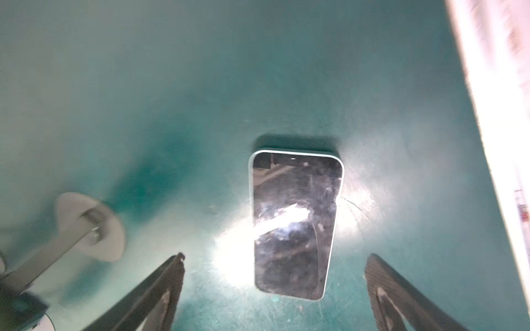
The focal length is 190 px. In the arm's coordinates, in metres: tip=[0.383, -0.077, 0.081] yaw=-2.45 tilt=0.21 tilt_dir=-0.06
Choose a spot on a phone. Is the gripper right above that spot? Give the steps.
Phone: at (295, 179)
Spot straight below the gripper: (284, 197)
Error right in the picture: about 0.008 m
Error up in the picture: about 0.016 m
Picture right, in the arm's axes = (cos(yaw), sin(yaw)) = (cos(-2.45), sin(-2.45)) = (-0.770, -0.638)
Picture up, in the arm's axes = (-sin(yaw), cos(yaw)) = (0.638, -0.770)
Move = error right * picture right + error up * picture up = 0.008 * (-0.770, -0.638) + 0.016 * (0.638, -0.770) = (0.004, -0.017) m
Target = tip + move = (0.383, -0.077) + (0.004, -0.017) = (0.387, -0.094) m
Length of the move = sqrt(0.004^2 + (-0.017)^2) = 0.017 m
Lined up (within 0.02 m)? 0.017 < 0.02, so yes
